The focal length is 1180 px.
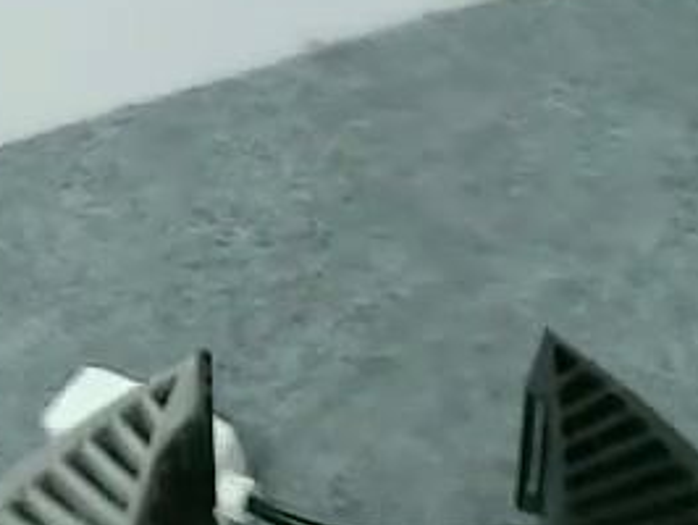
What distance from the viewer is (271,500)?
0.305 m

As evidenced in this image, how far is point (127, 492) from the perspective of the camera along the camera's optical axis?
0.333 feet

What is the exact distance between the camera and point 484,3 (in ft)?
1.558

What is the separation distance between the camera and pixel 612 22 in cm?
44.9

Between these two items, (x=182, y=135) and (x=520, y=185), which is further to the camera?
(x=182, y=135)

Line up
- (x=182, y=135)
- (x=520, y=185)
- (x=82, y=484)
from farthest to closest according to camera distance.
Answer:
(x=182, y=135) > (x=520, y=185) > (x=82, y=484)

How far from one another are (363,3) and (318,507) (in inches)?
9.09

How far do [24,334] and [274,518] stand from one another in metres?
0.119

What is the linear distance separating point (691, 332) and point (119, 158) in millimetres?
216

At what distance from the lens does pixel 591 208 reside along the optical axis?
0.369m

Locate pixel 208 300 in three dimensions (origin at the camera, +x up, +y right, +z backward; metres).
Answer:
(-0.012, -0.043, -0.366)

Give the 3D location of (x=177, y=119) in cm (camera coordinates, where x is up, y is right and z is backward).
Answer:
(5.4, -6.6, -44.7)

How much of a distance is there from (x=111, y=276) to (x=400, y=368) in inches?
4.21

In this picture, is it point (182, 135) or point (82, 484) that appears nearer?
point (82, 484)

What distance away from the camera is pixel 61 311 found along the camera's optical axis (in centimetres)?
37.4

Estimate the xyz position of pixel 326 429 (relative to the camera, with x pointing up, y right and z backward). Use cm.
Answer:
(-4.4, -0.6, -32.0)

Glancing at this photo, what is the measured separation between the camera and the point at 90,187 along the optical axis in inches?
16.62

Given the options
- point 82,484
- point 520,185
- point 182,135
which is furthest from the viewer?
point 182,135

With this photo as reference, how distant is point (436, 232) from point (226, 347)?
0.249ft

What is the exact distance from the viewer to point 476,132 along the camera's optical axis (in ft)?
1.345

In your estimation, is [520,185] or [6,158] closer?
[520,185]

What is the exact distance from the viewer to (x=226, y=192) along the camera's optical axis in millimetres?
406

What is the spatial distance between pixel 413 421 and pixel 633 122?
5.70 inches
